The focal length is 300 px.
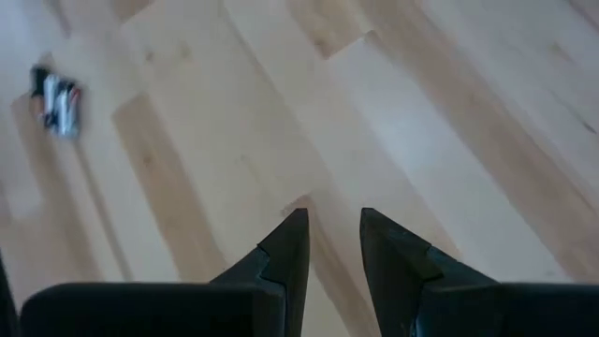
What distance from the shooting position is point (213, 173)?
235mm

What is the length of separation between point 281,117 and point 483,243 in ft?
0.528

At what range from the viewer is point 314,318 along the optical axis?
201 mm

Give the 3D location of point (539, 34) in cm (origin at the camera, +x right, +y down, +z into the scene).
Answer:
(16.0, -9.4, 20.5)

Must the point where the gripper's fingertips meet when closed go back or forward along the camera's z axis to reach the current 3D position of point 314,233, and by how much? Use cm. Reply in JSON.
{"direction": "forward", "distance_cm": 10.2}

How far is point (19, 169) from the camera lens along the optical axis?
273mm

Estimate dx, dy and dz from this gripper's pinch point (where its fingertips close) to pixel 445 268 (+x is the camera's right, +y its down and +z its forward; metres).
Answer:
(0.019, 0.002, -0.045)

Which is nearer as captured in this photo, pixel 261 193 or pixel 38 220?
pixel 261 193

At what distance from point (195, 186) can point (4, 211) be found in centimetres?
18.6

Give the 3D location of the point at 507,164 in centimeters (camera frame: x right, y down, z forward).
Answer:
(13.2, -0.5, 19.5)

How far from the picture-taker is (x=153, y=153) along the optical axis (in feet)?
0.816

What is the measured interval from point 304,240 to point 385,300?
27mm

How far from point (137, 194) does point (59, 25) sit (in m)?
0.198

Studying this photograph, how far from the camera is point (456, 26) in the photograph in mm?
218

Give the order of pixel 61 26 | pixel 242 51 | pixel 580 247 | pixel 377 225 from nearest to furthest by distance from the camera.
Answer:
pixel 377 225
pixel 580 247
pixel 242 51
pixel 61 26

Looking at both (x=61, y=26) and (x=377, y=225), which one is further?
(x=61, y=26)

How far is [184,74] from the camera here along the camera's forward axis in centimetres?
25.7

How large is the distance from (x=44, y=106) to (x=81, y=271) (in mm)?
147

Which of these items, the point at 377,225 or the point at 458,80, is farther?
the point at 458,80

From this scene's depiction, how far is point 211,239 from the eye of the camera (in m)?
0.226

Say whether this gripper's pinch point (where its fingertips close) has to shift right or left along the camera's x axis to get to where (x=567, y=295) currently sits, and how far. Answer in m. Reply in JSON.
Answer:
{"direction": "right", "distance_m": 0.021}

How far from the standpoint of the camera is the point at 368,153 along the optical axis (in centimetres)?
21.4

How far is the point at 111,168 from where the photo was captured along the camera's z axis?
0.254 metres

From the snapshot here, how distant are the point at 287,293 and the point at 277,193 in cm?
15.9

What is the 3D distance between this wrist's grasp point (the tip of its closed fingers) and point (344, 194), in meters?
0.105

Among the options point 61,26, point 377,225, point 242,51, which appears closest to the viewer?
point 377,225

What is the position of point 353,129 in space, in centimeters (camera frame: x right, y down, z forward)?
(3.6, -3.0, 21.9)
